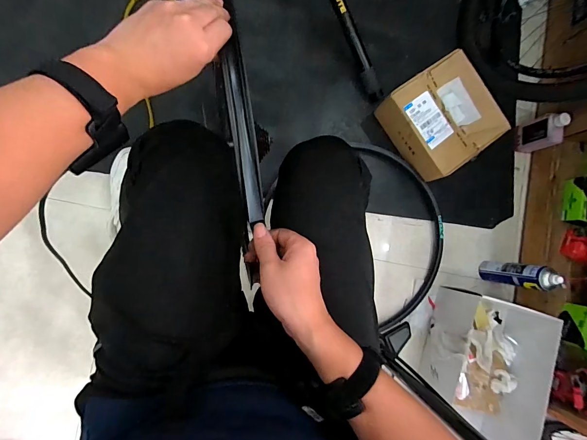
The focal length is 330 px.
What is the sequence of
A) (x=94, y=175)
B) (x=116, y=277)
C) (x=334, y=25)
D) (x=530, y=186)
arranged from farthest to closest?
1. (x=530, y=186)
2. (x=334, y=25)
3. (x=94, y=175)
4. (x=116, y=277)

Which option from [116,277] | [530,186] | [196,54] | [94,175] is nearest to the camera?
[196,54]

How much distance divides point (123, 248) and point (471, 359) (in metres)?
1.027

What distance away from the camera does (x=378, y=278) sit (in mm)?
1016

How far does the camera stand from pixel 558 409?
2.904ft

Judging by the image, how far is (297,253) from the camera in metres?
0.348

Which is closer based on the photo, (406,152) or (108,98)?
(108,98)

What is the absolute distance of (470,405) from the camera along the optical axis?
0.988m

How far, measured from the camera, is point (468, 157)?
3.031 ft

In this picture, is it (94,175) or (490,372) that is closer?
(94,175)

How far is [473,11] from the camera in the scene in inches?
43.14

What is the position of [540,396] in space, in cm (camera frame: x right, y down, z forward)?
(69.0, 49.2, 91.1)

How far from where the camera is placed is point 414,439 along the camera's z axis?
28.6 cm

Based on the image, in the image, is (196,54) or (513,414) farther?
(513,414)

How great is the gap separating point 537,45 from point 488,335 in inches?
35.82

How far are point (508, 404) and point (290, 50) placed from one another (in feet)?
4.177

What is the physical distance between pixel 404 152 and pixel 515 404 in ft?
2.759

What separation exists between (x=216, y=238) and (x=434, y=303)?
841 mm

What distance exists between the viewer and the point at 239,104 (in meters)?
0.377

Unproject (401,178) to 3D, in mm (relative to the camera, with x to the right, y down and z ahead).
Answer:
(335, -127, 1009)

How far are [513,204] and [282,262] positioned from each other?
3.535 feet

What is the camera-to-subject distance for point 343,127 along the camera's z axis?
39.62 inches

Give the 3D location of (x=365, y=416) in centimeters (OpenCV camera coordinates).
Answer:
(6.6, 17.9, 29.7)
